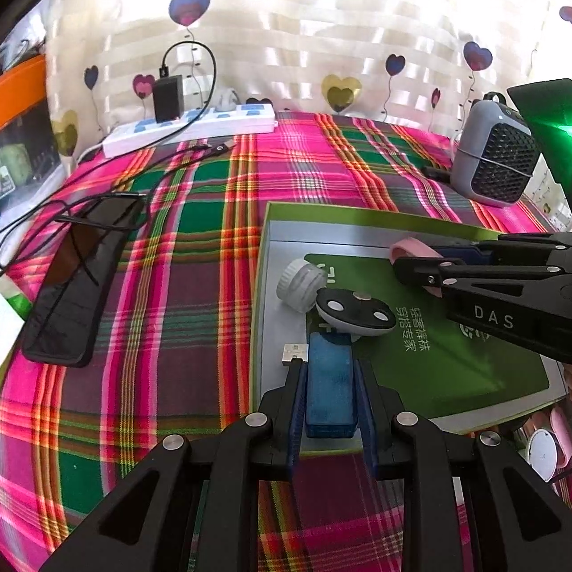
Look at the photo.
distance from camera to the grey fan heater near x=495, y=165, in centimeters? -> 24.7
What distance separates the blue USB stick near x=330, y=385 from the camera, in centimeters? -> 12.1
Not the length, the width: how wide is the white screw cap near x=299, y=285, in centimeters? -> 2.3
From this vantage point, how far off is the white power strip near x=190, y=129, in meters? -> 0.282
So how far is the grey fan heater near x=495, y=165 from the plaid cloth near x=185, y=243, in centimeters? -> 32.5
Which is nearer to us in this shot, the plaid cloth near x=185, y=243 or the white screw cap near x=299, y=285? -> white screw cap
